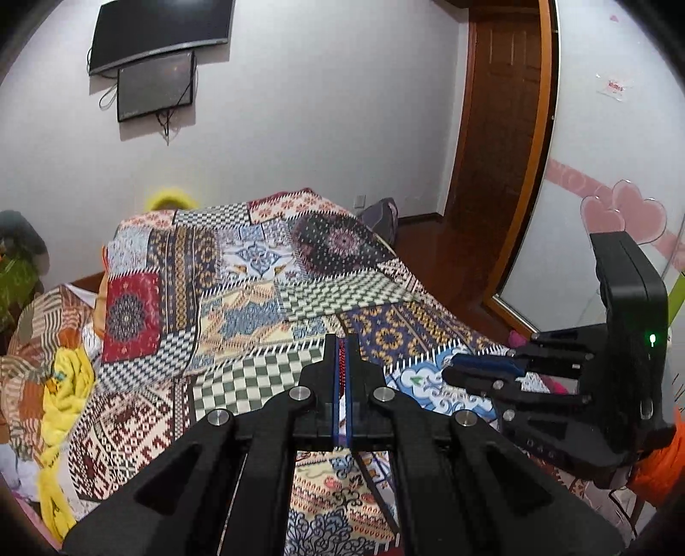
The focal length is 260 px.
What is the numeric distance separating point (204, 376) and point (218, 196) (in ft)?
4.11

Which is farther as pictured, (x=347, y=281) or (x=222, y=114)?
(x=222, y=114)

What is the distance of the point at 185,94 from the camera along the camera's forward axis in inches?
32.69

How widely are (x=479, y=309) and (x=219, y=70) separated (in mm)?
1873

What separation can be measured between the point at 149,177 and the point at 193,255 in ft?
2.96

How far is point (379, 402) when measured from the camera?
0.07 metres

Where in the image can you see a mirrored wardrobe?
(600, 171)

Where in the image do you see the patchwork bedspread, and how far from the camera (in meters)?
(240,274), 0.542 meters

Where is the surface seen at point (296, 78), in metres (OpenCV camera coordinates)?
(-0.254, -1.053, 1.102)

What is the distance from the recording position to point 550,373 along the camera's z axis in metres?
0.13

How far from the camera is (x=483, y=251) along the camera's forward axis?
180.3cm

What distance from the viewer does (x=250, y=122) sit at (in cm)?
114.2

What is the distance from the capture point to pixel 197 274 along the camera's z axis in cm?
52.3

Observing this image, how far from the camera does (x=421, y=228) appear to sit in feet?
6.96

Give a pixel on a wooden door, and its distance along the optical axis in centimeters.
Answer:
(497, 141), 146.9 centimeters

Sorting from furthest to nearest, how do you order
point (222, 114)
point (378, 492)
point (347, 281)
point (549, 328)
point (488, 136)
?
point (488, 136), point (222, 114), point (549, 328), point (347, 281), point (378, 492)

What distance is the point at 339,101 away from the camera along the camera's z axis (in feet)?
4.25

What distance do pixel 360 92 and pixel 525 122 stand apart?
111.0 cm

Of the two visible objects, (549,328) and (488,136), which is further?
(488,136)

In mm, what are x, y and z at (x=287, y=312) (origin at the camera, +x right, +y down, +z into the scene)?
(-98, 65, 454)
